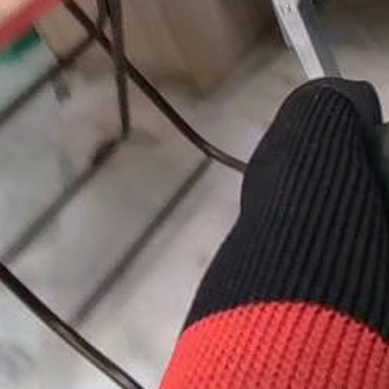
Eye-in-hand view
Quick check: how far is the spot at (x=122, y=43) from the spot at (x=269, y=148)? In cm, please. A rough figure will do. approx. 105 centimetres
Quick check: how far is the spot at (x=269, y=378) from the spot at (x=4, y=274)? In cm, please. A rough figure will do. approx. 104 centimetres
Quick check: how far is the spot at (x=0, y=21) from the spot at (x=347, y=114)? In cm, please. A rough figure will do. approx. 51 centimetres
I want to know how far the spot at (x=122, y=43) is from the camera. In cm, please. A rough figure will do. approx. 109 centimetres
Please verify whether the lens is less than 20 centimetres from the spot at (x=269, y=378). yes
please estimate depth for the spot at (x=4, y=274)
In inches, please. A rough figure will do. approx. 42 inches
